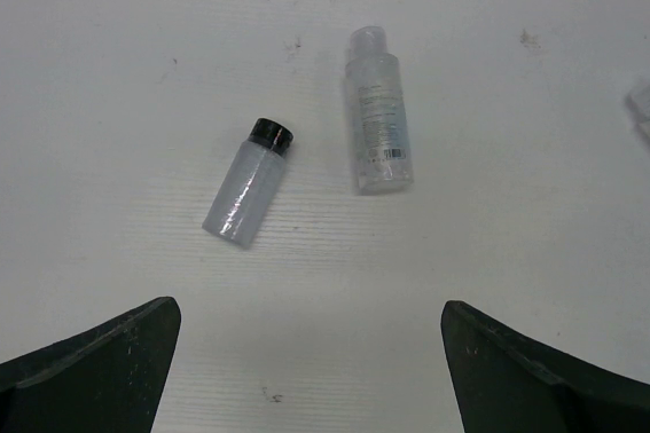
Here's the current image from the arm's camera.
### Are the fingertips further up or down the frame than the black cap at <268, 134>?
Down.

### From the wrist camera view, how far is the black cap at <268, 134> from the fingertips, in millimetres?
Approximately 198 mm.

